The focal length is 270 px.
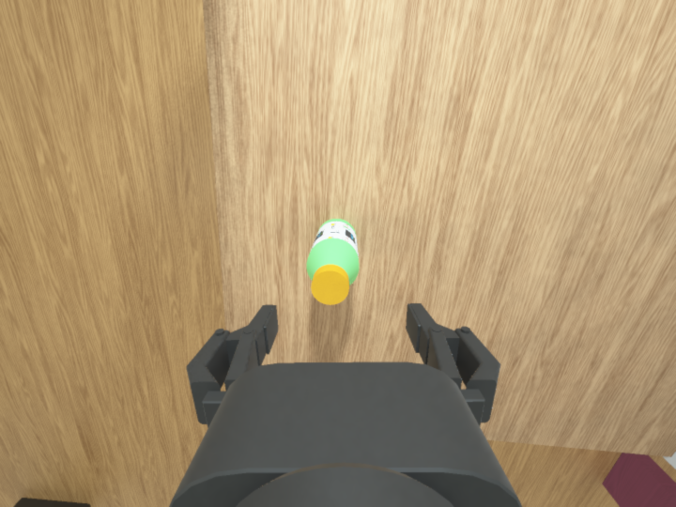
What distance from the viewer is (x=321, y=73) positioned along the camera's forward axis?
0.281 metres

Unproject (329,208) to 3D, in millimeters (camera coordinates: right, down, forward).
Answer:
(-11, -54, 330)

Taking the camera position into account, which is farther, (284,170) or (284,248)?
(284,248)

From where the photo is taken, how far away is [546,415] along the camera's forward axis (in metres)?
0.431

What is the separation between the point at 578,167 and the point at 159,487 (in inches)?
95.50

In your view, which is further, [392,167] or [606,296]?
[606,296]

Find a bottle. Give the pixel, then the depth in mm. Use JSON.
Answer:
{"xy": [333, 261], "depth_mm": 226}

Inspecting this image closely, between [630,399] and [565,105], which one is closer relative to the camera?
[565,105]

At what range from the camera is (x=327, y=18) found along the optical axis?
265 millimetres

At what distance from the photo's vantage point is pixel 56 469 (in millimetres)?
1615

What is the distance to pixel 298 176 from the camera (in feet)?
1.042

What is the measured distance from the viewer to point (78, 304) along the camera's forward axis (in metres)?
1.208

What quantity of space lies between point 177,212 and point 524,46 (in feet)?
3.670

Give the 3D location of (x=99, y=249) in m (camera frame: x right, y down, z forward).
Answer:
(-0.974, -0.017, 1.112)

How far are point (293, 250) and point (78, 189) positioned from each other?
1.173m

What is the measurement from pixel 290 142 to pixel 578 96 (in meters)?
0.305

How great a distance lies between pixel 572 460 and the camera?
4.723 ft

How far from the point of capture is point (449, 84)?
0.922 feet
